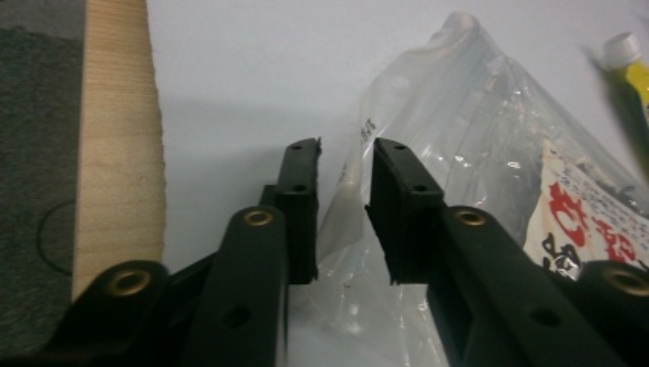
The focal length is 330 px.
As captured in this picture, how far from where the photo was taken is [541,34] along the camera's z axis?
251 mm

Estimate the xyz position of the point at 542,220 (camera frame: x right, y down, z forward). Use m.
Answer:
(0.083, 0.014, 0.124)

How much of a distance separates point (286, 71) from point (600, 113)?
250 mm

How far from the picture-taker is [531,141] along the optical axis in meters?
0.179

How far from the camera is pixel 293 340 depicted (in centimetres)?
8.1

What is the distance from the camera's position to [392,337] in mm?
89

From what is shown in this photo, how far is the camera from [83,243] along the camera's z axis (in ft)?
0.278

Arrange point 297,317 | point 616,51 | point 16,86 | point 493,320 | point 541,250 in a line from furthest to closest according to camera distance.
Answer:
point 16,86 → point 616,51 → point 541,250 → point 297,317 → point 493,320

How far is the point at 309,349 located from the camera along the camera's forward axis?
0.087 metres

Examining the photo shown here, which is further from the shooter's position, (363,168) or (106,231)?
(363,168)

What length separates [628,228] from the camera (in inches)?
6.00

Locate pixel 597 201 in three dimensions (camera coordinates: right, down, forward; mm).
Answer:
(129, 9, 154)

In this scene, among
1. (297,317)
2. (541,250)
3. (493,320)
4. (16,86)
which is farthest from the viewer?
(16,86)

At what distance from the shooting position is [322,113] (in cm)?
12.3

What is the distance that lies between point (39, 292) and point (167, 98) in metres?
0.656

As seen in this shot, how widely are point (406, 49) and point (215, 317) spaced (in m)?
0.154

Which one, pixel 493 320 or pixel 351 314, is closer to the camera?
pixel 493 320

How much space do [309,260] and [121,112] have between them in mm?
76

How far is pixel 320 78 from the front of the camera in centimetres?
12.9

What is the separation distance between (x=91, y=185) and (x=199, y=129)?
33 mm

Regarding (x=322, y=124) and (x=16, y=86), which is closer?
(x=322, y=124)

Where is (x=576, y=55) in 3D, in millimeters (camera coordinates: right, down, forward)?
(205, -103, 266)

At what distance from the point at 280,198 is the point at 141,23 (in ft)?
0.299
